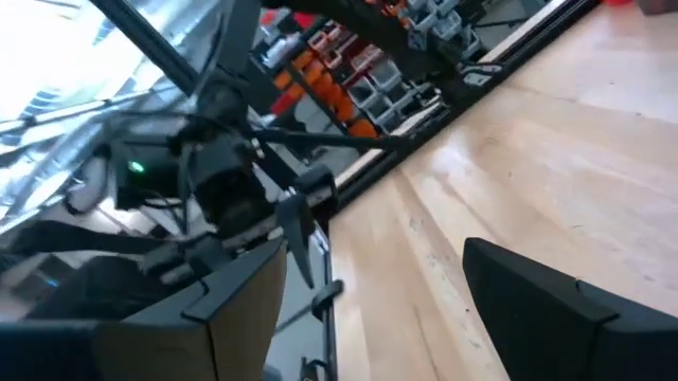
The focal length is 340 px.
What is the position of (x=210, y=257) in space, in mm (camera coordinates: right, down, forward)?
(-108, 53, 284)

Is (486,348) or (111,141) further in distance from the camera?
(111,141)

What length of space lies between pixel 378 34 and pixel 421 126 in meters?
0.197

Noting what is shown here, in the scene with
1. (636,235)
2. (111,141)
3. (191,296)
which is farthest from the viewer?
(111,141)

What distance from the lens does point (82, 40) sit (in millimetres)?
3630

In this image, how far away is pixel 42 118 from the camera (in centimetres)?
361.5

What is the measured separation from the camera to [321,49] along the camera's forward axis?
2439 millimetres

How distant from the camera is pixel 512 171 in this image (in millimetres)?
430

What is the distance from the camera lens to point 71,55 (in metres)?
3.604

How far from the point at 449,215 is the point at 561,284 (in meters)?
0.396

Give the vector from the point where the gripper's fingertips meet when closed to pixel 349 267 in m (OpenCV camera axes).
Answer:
(0.003, 0.097, 0.429)

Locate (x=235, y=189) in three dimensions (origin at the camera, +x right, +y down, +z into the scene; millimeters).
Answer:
(-94, -3, 309)

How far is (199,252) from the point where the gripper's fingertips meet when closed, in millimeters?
217

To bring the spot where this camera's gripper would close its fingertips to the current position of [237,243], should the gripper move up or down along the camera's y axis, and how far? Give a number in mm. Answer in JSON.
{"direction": "down", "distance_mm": 27}

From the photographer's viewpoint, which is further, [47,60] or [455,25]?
[47,60]

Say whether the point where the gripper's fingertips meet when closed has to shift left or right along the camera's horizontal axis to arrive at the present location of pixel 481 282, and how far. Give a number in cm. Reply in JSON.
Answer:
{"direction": "right", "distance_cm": 2.9}

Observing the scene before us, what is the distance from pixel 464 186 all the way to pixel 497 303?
416 millimetres

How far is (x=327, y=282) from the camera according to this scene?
1.809ft

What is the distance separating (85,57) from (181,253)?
4614 mm

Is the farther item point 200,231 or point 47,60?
point 47,60

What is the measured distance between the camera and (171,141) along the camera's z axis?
1.092 ft

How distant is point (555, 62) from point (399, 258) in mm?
410

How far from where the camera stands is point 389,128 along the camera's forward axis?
2378mm

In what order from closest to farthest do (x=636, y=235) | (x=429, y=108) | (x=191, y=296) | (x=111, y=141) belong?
(x=191, y=296) → (x=636, y=235) → (x=111, y=141) → (x=429, y=108)

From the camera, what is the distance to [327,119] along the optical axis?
2.726 meters

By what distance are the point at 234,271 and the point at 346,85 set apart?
245.9cm

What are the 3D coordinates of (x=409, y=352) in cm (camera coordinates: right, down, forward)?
(6.9, 15.9, 34.1)
